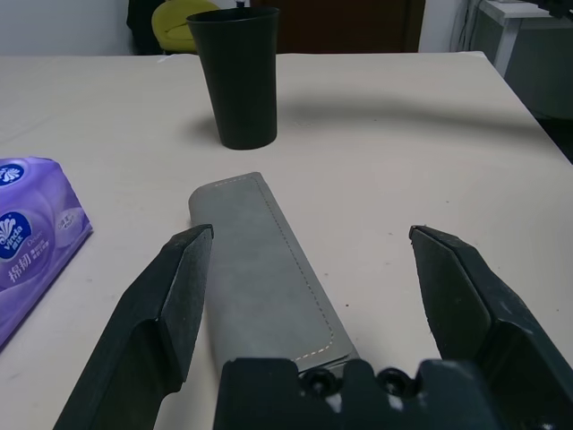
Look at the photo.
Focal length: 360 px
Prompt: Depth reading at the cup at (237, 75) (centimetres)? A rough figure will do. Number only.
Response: 30

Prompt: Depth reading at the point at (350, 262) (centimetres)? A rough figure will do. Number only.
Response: 22

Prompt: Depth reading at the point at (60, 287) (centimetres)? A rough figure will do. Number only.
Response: 21

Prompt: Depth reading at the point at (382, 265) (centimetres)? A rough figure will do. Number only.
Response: 21

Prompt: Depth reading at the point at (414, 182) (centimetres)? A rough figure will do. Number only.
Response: 28

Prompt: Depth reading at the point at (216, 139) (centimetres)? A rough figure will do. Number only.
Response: 37

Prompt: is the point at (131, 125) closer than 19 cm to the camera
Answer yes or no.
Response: no

